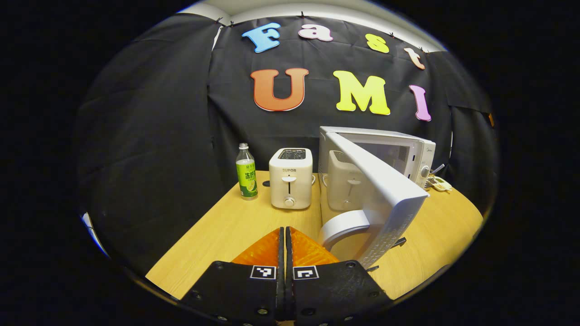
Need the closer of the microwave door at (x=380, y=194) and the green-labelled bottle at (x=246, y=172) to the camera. The microwave door.
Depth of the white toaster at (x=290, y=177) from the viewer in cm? 35.0 cm.
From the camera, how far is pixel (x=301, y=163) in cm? 35.1 cm.
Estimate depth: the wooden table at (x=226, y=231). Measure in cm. 28.7 cm.
